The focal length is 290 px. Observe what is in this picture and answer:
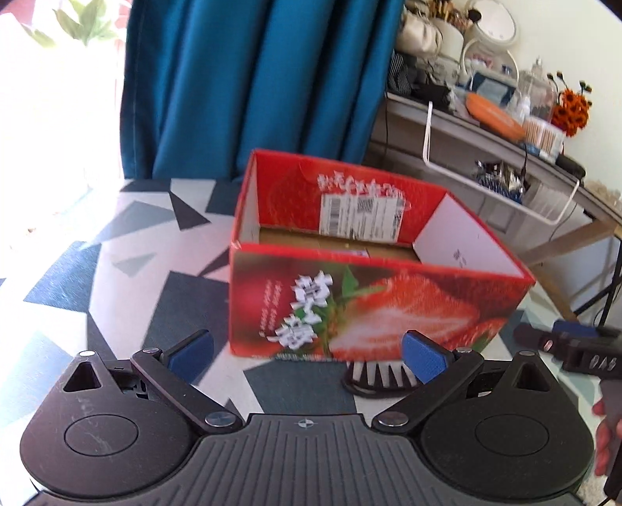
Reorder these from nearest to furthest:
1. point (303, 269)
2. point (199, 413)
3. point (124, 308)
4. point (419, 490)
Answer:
1. point (419, 490)
2. point (199, 413)
3. point (303, 269)
4. point (124, 308)

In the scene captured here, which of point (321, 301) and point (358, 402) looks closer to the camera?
point (321, 301)

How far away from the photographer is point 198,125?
43.8cm

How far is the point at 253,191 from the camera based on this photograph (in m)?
0.333

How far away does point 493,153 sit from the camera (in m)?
0.466

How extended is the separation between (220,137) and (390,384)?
0.454 meters

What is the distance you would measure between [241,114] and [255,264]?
358mm

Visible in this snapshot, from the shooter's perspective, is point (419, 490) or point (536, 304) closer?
point (419, 490)

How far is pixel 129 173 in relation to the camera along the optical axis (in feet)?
1.660

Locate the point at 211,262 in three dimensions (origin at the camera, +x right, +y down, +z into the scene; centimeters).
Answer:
(-12.8, 1.1, 36.0)

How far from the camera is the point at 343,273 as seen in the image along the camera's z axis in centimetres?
20.6

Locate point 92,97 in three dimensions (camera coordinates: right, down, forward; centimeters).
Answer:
(-57.6, -42.1, 53.3)

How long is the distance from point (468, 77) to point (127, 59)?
0.704 meters

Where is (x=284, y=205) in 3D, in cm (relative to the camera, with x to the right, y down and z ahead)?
(-3.7, -6.7, 40.6)

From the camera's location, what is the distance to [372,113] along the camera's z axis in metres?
0.454

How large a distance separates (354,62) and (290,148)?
0.189 m

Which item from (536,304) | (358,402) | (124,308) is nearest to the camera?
(358,402)

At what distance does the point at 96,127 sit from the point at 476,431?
0.922 metres

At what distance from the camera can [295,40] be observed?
0.354 m

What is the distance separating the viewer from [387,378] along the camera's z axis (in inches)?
10.49

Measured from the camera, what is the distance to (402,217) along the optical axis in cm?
43.6

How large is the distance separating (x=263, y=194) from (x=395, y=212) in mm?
196

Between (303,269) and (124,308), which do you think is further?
(124,308)
